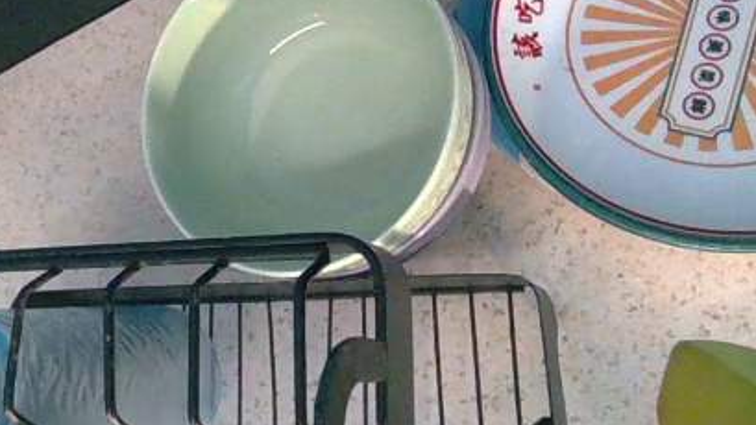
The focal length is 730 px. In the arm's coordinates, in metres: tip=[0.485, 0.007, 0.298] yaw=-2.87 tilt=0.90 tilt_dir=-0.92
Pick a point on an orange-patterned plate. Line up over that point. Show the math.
Orange-patterned plate: at (681, 54)
Spot straight below the gripper: (402, 380)
Offset right in the picture: about 0.074 m
Offset up in the picture: about 0.138 m
Picture right, in the arm's axes = (cos(yaw), sin(yaw)) = (cos(-2.87), sin(-2.87)) = (-0.963, -0.268)
Picture up, in the arm's axes = (-sin(yaw), cos(yaw)) = (0.268, -0.963)
Move = offset right * picture right + offset up * picture up = 0.074 * (-0.963, -0.268) + 0.138 * (0.268, -0.963) = (-0.034, -0.153) m
New position = tip + move = (0.485, 0.007) + (-0.034, -0.153) = (0.451, -0.146) m
Distance to move = sqrt((-0.034)^2 + (-0.153)^2) = 0.157 m
Lined up before moving (within 0.02 m)? 0.157 >= 0.02, so no
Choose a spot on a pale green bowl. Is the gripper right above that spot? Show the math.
Pale green bowl: at (311, 95)
Spot straight below the gripper: (402, 380)
Offset right in the picture: about -0.109 m
Offset up in the picture: about 0.150 m
Picture right, in the arm's axes = (cos(yaw), sin(yaw)) = (cos(-2.87), sin(-2.87)) = (-0.963, -0.268)
Picture up, in the arm's axes = (-sin(yaw), cos(yaw)) = (0.268, -0.963)
Move = offset right * picture right + offset up * picture up = -0.109 * (-0.963, -0.268) + 0.150 * (0.268, -0.963) = (0.145, -0.115) m
New position = tip + move = (0.485, 0.007) + (0.145, -0.115) = (0.630, -0.108) m
Distance to move = sqrt(0.145^2 + (-0.115)^2) = 0.185 m
Lined up (within 0.02 m)? 0.185 >= 0.02, so no
